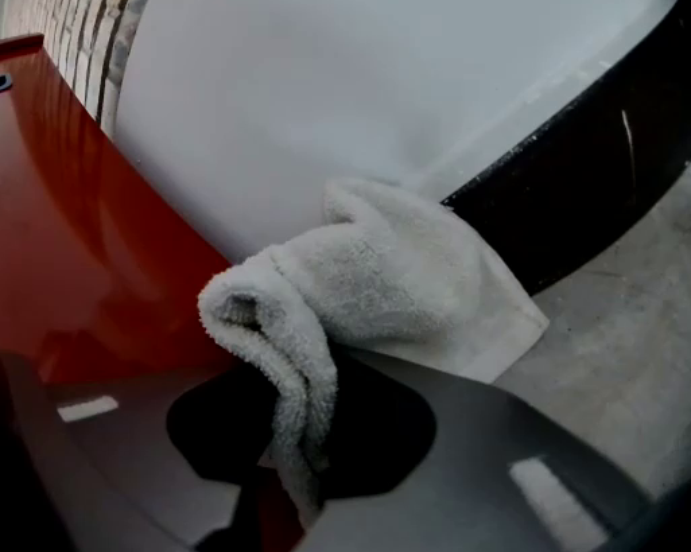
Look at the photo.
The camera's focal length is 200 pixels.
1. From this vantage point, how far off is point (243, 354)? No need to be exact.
75 mm from the camera.
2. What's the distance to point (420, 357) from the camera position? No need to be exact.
Maybe 97 mm.
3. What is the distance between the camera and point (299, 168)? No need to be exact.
93 mm or so.
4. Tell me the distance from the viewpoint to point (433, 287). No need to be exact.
I'd say 91 mm.
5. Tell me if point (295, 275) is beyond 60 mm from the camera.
Yes.
